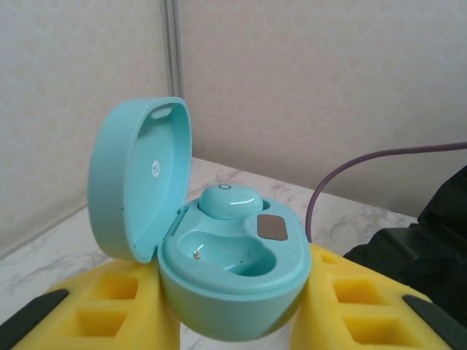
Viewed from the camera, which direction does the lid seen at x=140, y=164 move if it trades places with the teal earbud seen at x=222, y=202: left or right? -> Right
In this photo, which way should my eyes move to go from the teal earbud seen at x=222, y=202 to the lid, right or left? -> Left
